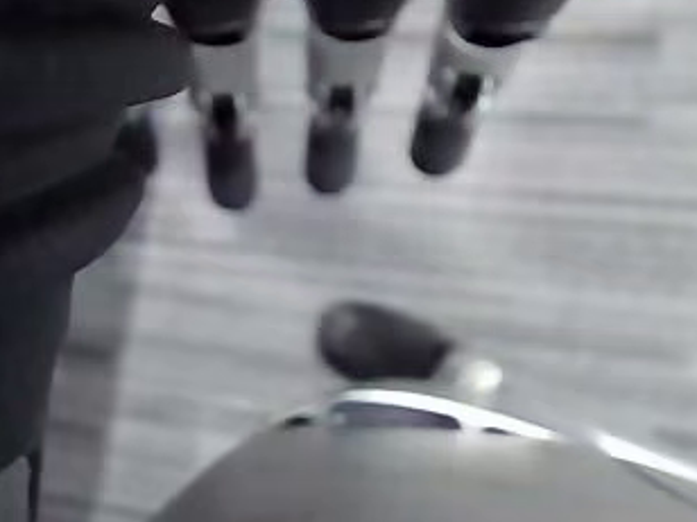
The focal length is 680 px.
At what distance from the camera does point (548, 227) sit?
56.5 centimetres

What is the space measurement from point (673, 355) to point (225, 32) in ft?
1.72

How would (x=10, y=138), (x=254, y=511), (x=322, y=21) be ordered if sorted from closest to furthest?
(x=10, y=138), (x=322, y=21), (x=254, y=511)

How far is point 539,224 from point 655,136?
113 mm

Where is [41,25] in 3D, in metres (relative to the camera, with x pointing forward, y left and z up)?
(0.051, 0.024, 0.018)

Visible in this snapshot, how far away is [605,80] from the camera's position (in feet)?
1.87

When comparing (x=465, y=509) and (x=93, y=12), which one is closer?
(x=93, y=12)

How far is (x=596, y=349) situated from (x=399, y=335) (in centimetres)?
15.3

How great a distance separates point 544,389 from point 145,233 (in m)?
0.37

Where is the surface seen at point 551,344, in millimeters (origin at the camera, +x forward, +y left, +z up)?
(555, -160, -66)

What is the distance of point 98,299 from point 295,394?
206mm

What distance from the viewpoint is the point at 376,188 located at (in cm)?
59.0

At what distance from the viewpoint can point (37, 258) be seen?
0.06m

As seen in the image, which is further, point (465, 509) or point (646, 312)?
point (646, 312)

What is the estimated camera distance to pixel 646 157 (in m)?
0.56

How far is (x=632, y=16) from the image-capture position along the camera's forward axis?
572 millimetres

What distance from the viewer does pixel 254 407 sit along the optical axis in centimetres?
58.7

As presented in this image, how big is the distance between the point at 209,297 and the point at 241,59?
472 millimetres

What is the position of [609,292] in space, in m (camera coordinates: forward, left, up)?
(0.553, -0.205, -0.024)

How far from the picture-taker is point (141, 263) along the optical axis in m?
0.62

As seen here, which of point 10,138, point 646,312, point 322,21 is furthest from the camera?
point 646,312

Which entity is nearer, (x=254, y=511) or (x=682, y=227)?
(x=254, y=511)

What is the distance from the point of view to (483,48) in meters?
0.11
